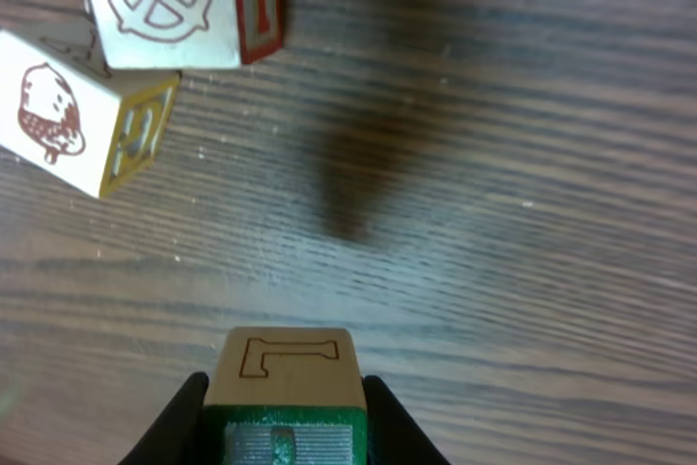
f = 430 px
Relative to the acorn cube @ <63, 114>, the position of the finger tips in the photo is lower.
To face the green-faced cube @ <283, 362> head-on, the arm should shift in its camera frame up.
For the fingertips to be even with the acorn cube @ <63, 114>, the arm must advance 2.9 cm.
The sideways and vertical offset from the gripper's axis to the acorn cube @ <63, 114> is 5.4 cm left and 5.6 cm up.
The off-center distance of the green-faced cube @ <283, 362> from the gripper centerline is 0.3 cm left.
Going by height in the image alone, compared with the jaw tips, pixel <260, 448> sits lower.
